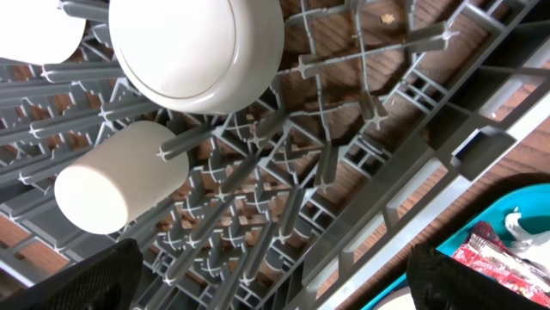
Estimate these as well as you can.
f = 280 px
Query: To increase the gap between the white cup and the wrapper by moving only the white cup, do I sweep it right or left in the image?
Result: Left
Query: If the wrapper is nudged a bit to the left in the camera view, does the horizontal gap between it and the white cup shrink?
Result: Yes
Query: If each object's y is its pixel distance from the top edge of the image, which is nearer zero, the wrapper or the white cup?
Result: The white cup
